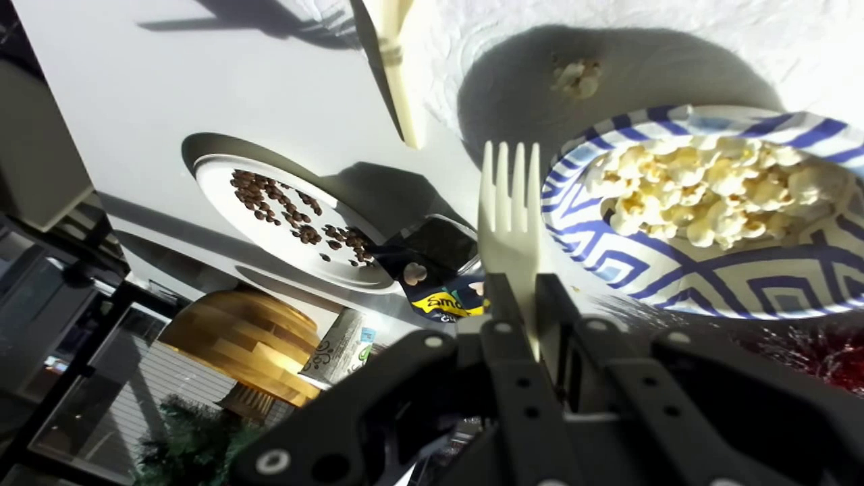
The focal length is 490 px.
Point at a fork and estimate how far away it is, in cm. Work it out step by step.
Pixel: (508, 218)
Opposite edges: (478, 249), (540, 251)
Apparent size = sqrt((540 - 478)**2 + (251 - 249)**2) = 62 px
Physical size ~ 2.3 cm
Distance from the camera = focal length * physical size / apparent size = 490 * 2.3 / 62 = 18.2 cm
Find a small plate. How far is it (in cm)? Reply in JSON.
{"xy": [364, 279], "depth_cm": 53.4}
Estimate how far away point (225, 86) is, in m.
0.34
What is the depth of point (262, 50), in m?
0.29
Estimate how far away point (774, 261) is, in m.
0.24
